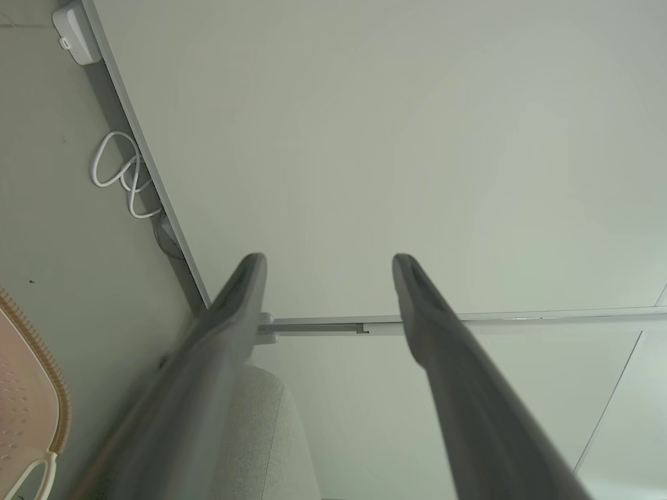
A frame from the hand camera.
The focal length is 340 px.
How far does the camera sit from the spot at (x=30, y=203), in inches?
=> Estimated at 20.8 inches.
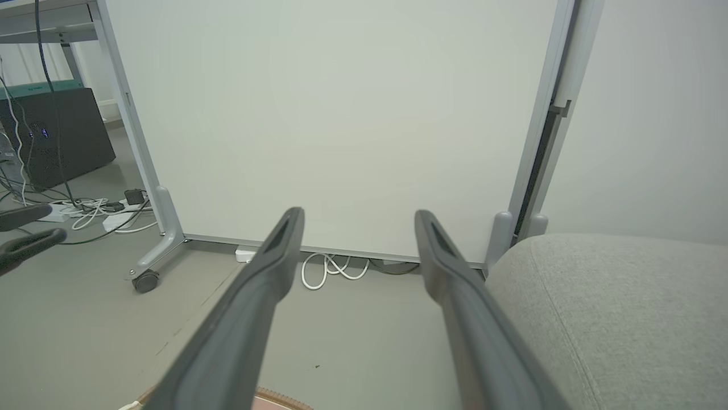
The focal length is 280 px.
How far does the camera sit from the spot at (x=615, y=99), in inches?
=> Estimated at 20.5 inches.
